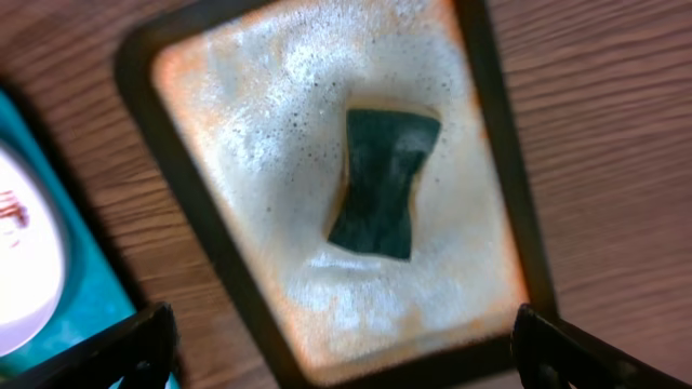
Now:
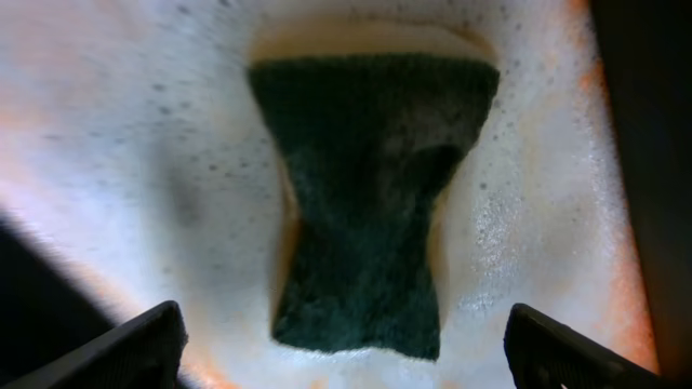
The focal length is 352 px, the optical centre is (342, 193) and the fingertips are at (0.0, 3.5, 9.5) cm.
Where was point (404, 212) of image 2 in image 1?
[401, 180]
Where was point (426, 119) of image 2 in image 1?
[413, 138]
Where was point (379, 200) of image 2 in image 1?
[391, 170]
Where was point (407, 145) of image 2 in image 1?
[405, 147]
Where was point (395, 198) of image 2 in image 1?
[397, 171]
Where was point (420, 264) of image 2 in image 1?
[405, 208]
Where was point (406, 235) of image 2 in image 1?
[400, 193]
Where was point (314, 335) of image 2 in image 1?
[350, 241]
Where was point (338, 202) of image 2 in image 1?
[373, 172]
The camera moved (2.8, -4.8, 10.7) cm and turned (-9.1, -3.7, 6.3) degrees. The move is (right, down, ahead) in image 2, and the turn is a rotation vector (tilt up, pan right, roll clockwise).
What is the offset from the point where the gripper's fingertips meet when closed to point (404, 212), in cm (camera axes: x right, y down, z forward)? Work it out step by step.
In image 1: (401, 180)
Lens distortion: small
Without the rotation = (401, 180) rotated by (9.1, 3.7, -6.3) degrees = (421, 115)
Shift in y = 115 - 212 = -97 px
Pixels from centre = 115 - 193 = -78 px
Depth = (focal length * move down - pixels from centre * move ahead) / shift = (352 * (-4.8) - (-78) * 10.7) / (-97) = (-1689.6 - (-834.6)) / (-97) = -855 / (-97) = 8.8 cm
Right of the camera = (x - centre x) * depth / focal length = (404 - 342) * 8.8 / 352 = 1.6 cm
Down from the camera = (y - centre y) * depth / focal length = (212 - 193) * 8.8 / 352 = 0.5 cm
From the fingertips = (right, down, depth) - fingertips = (1.6, 0.5, 8.8) - (0.0, 3.5, 9.5) = (1.6, -3.0, -0.7) cm
Is that point where the fingertips would close? no
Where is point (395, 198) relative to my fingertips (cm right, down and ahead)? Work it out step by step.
In image 1: (397, 171)
Lens distortion: small
Without the rotation = (397, 171) rotated by (9.1, 3.7, -6.3) degrees = (416, 106)
Shift in y = 106 - 198 = -92 px
Pixels from centre = 106 - 193 = -87 px
Depth = (focal length * move down - pixels from centre * move ahead) / shift = (352 * (-4.8) - (-87) * 10.7) / (-92) = (-1689.6 - (-930.9)) / (-92) = -758.7 / (-92) = 8.2 cm
Right of the camera = (x - centre x) * depth / focal length = (395 - 342) * 8.2 / 352 = 1.2 cm
Down from the camera = (y - centre y) * depth / focal length = (198 - 193) * 8.2 / 352 = 0.1 cm
From the fingertips = (right, down, depth) - fingertips = (1.2, 0.1, 8.2) - (0.0, 3.5, 9.5) = (1.2, -3.4, -1.3) cm
Is that point where the fingertips would close? no
